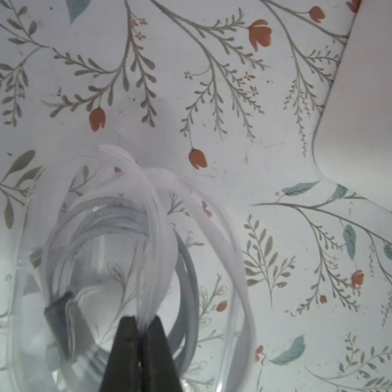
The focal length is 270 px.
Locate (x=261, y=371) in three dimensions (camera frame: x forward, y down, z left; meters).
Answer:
(0.178, 0.096, -0.036)

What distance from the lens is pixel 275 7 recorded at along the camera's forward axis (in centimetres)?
15.2

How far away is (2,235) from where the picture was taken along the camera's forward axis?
0.109 meters

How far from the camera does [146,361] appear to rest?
2.86 inches

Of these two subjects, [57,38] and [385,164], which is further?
[385,164]

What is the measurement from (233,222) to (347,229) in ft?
0.264

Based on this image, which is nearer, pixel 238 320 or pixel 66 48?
pixel 66 48

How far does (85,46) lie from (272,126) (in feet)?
0.346

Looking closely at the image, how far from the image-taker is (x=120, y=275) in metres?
0.132

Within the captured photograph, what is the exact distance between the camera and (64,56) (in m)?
0.110

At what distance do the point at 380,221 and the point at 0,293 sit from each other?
0.223m

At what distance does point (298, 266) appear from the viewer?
18.0 cm

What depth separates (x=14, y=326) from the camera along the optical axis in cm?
11.6

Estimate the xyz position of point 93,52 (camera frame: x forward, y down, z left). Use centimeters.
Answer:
(11.5, -6.1, 4.7)

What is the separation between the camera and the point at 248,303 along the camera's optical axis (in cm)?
16.8

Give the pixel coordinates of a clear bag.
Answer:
(228,245)

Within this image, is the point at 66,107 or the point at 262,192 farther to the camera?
the point at 262,192

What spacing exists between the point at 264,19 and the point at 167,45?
0.189 ft
